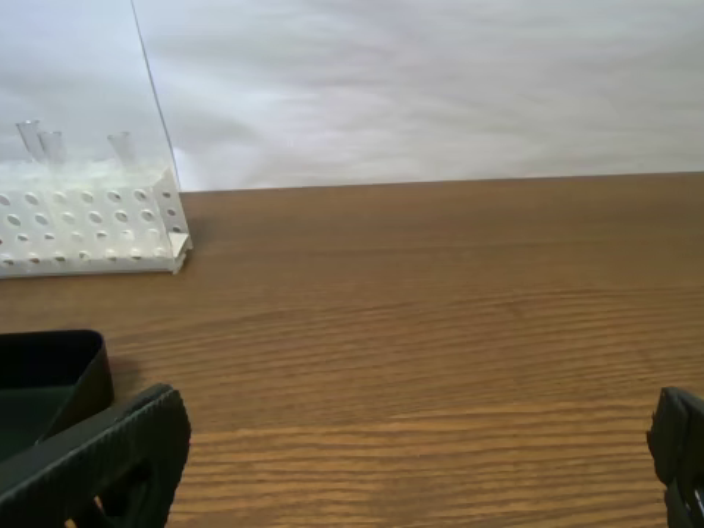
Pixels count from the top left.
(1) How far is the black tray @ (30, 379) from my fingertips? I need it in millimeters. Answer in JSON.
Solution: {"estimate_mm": 352}
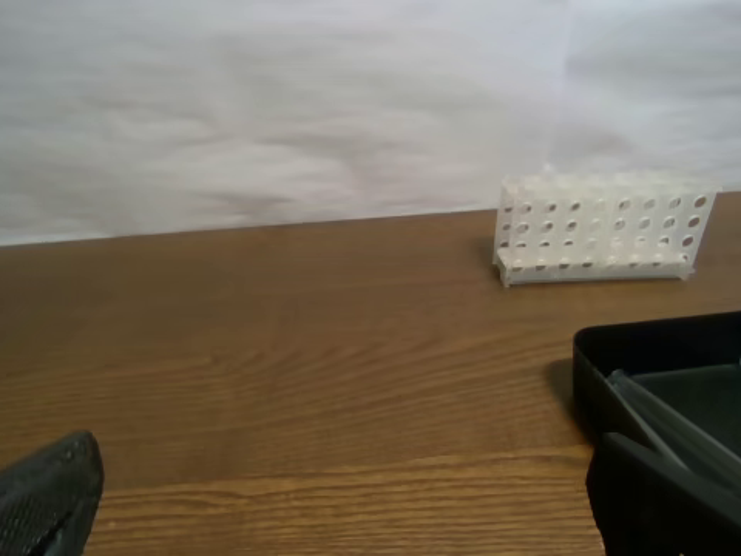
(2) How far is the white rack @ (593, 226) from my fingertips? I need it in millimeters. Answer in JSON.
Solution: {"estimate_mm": 433}
